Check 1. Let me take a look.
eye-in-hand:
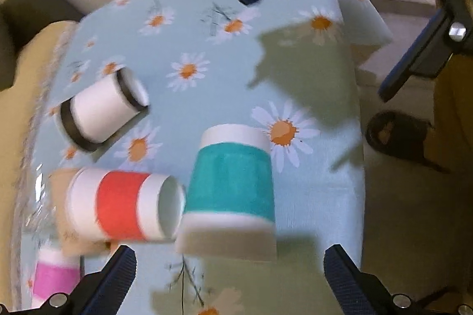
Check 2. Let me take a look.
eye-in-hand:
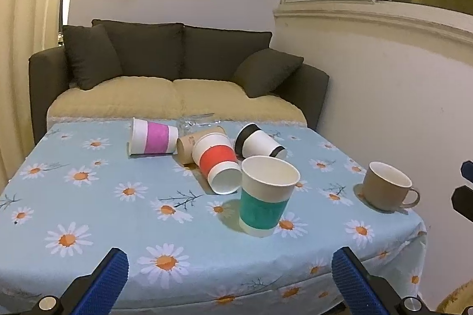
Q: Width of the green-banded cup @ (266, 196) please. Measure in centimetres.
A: Approx. 6.0 cm.
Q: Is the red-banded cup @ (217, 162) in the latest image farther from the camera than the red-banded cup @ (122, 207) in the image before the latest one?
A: Yes.
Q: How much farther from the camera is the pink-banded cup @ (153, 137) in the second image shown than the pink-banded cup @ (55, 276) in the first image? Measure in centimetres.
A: 24.3 cm.
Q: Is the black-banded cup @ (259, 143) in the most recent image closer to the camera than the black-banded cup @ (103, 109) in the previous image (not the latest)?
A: No.
